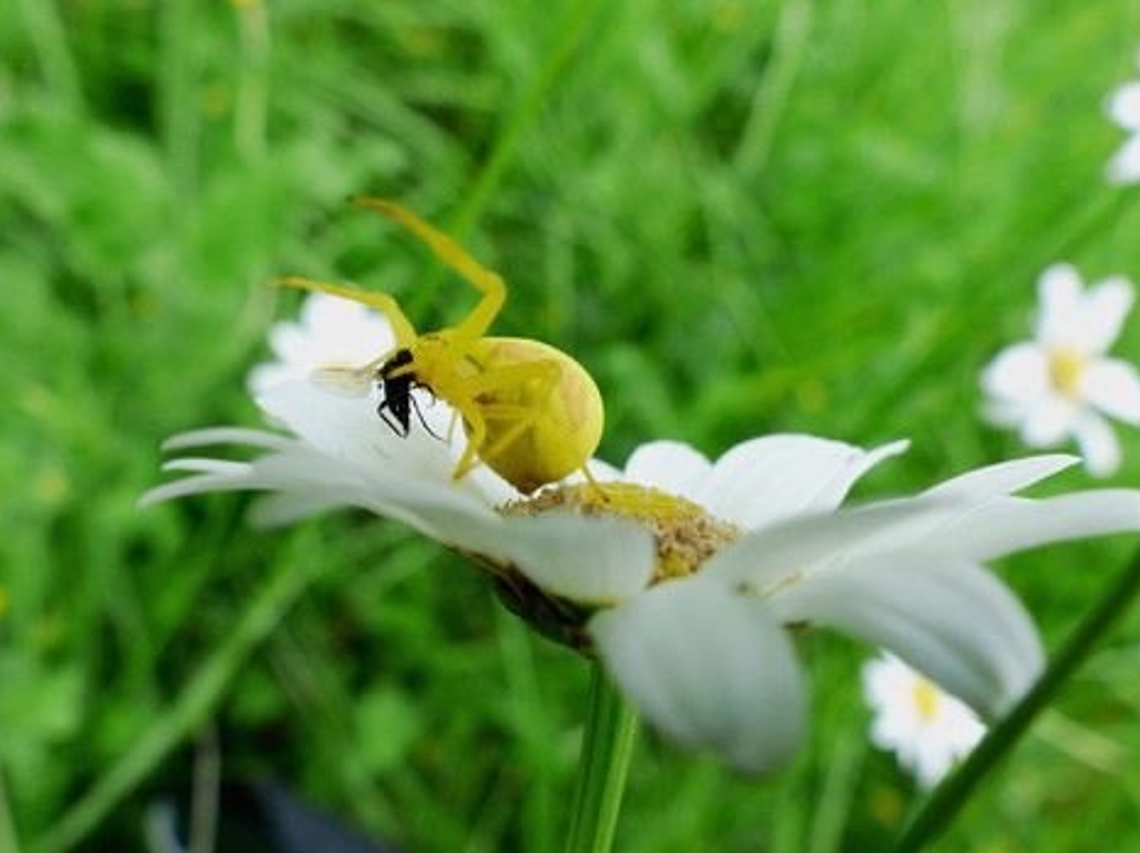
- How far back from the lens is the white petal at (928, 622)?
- 6.4 cm.
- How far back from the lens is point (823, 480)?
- 9.2 cm.
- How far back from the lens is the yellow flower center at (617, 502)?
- 8.8 cm.
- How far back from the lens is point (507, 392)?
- 8.7 cm.
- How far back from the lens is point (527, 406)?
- 8.6 cm.
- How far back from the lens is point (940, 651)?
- 6.3 cm.
